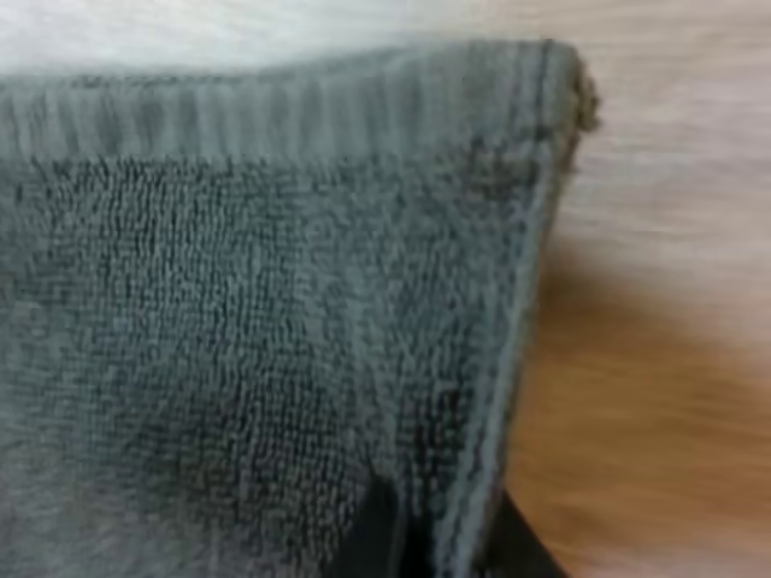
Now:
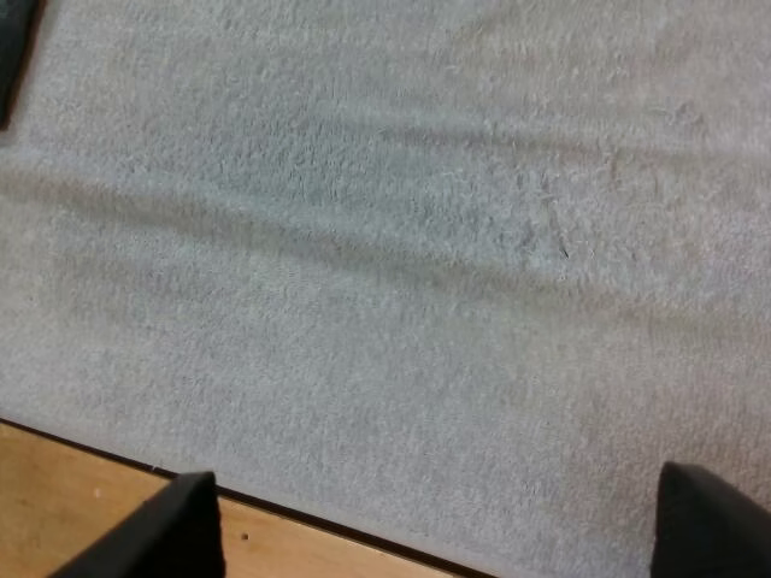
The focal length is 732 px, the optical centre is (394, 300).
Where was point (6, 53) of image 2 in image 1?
out of view
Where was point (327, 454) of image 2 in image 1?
out of view
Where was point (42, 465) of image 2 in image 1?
out of view
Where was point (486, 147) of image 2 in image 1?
out of view
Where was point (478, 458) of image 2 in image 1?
out of view
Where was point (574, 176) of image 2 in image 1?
out of view
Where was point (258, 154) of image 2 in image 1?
out of view
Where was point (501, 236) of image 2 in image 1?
out of view
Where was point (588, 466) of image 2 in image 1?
out of view
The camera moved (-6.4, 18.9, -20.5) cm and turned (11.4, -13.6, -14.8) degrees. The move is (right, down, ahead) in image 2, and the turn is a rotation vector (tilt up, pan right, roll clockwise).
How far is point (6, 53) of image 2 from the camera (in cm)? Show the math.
In image 1: out of view, so can't triangulate
Depth by eye ≈ 50.2 cm
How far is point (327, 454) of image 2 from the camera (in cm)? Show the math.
In image 1: out of view, so can't triangulate
Depth by eye ≈ 38.9 cm
